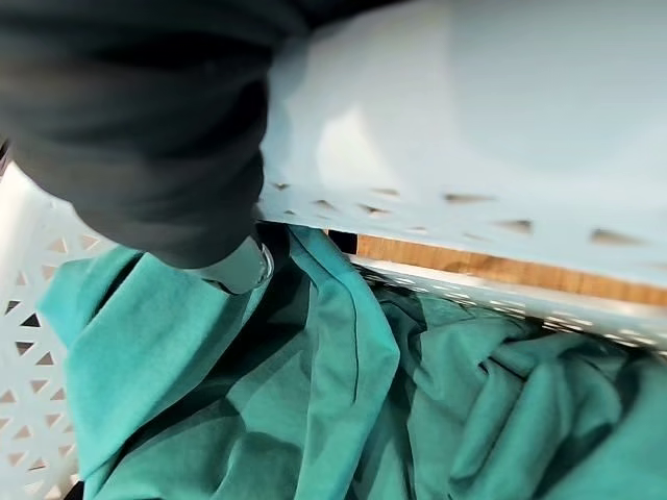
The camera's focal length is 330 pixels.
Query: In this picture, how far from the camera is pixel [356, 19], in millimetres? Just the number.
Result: 43
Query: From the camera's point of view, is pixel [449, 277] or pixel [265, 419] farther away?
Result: pixel [265, 419]
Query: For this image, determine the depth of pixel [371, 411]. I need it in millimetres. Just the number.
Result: 112
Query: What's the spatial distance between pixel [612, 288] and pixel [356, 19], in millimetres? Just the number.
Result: 89
